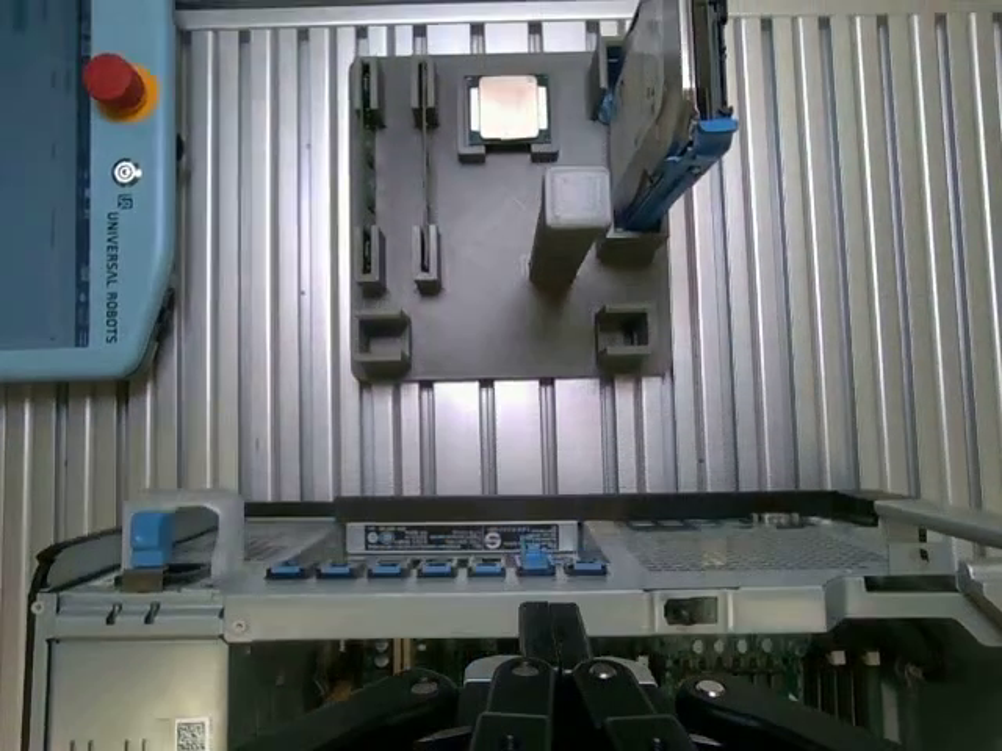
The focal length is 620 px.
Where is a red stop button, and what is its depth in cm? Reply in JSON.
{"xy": [113, 82], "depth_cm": 35.2}
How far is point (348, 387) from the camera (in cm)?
40.5
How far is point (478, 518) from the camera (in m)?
0.381
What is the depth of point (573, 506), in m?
0.382
